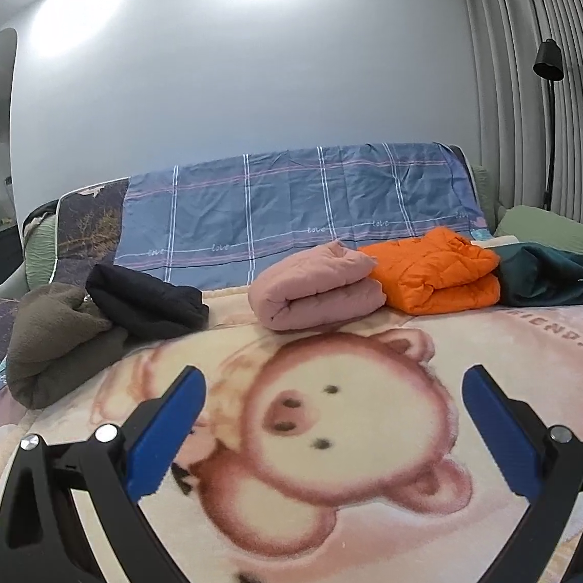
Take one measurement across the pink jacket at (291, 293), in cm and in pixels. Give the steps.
Real size ~ 21.0 cm
Edges: (249, 305), (370, 273)
Size in the image = sqrt((370 - 249)**2 + (305 - 273)**2) = 125 px
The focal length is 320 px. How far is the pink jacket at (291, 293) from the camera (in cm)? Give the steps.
Distance = focal length * real size / size in the image = 320 * 21.0 / 125 = 53.8 cm
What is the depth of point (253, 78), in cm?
122.2
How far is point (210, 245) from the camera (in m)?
1.107
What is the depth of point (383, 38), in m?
1.265
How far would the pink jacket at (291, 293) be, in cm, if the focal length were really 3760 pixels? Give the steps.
Distance = focal length * real size / size in the image = 3760 * 21.0 / 125 = 631.7 cm
